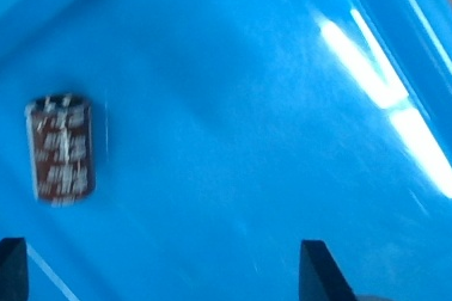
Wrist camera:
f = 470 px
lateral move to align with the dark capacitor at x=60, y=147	5 cm left
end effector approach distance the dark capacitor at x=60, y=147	5 cm
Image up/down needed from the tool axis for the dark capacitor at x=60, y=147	up
